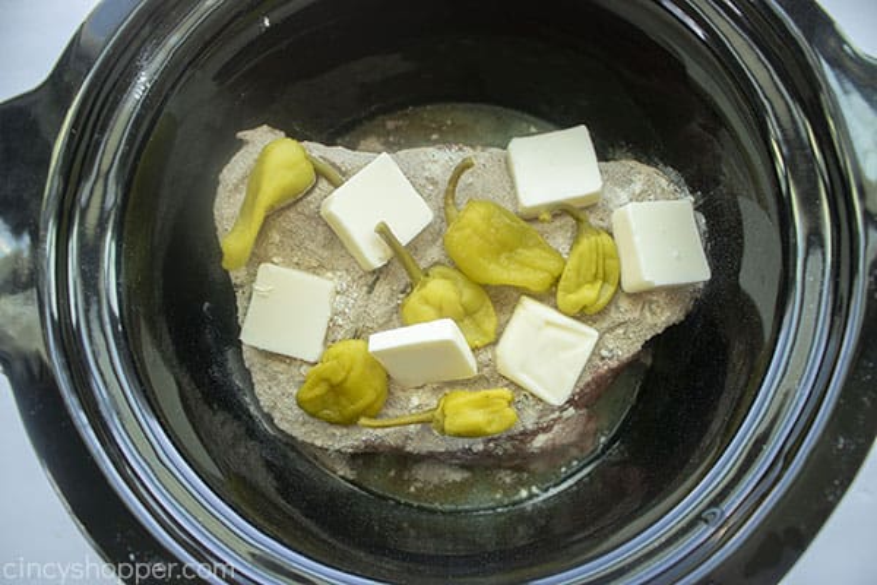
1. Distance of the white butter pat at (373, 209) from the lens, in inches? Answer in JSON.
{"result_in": 20.3}
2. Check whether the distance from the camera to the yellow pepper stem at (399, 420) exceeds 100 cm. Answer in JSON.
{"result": false}
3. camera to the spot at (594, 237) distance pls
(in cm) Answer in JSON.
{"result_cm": 51.5}
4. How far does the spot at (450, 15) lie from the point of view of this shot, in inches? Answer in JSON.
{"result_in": 21.0}
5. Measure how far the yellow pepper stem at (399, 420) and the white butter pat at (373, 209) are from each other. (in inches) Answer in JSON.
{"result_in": 3.2}
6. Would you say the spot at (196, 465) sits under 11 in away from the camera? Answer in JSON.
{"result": false}
